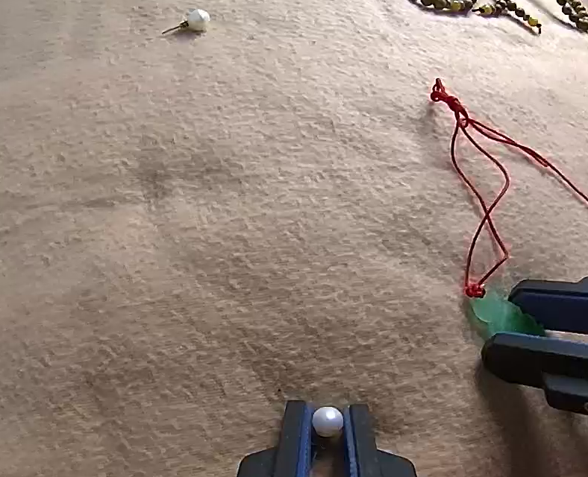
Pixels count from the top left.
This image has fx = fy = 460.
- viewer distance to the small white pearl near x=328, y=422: 11.0 centimetres
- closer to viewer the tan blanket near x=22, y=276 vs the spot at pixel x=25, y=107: the tan blanket near x=22, y=276
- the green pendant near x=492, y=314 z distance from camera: 13.3 centimetres
